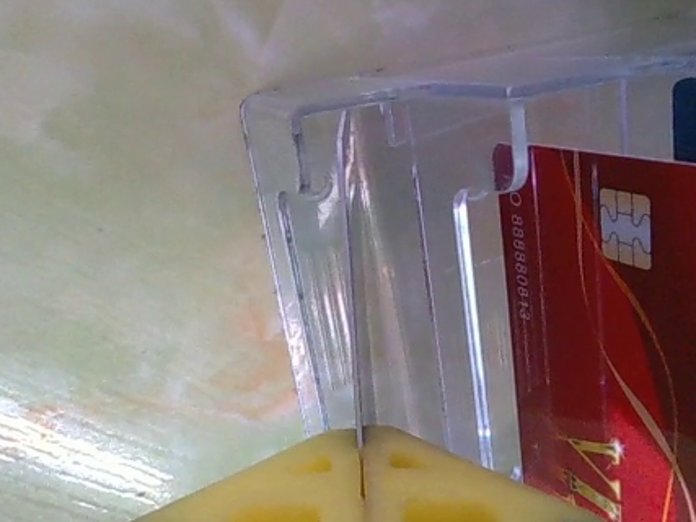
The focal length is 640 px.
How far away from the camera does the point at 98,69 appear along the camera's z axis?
113 millimetres

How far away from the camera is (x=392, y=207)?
12.5 centimetres

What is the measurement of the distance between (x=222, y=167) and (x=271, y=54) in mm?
24

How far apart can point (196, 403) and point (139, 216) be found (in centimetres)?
4.3

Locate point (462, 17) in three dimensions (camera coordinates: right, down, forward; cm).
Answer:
(2.3, -4.9, 12.5)

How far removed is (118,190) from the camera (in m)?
0.12

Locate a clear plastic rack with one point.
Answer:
(393, 242)

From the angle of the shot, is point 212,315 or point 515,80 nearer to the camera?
point 515,80

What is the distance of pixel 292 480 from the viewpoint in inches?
3.03

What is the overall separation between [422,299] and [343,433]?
47 millimetres

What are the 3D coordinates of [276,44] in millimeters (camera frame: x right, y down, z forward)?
(-14, -41, 119)

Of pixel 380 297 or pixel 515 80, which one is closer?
pixel 515 80

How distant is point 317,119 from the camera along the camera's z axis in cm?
12.5

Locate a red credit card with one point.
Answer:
[670,372]

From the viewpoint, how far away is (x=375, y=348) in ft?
0.45

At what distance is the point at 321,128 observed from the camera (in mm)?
123

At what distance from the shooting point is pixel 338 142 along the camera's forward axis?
0.394 ft

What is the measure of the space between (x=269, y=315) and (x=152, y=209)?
3.3cm
